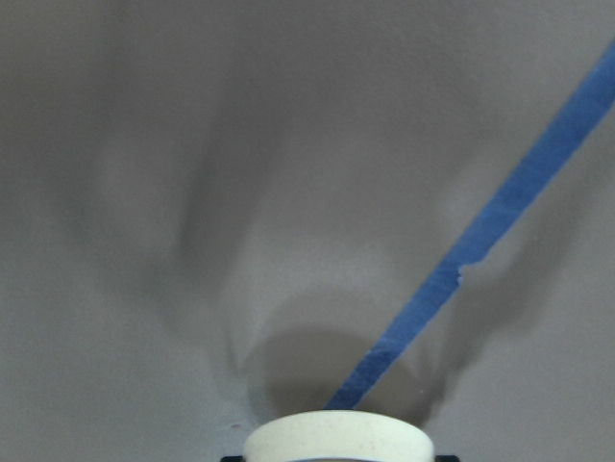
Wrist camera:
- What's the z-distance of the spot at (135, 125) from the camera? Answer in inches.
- around 4.5 in
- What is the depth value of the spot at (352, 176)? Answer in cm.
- around 11.6 cm
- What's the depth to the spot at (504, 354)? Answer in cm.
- around 14.3 cm
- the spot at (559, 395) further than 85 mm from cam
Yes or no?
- yes
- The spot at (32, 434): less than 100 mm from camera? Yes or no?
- no
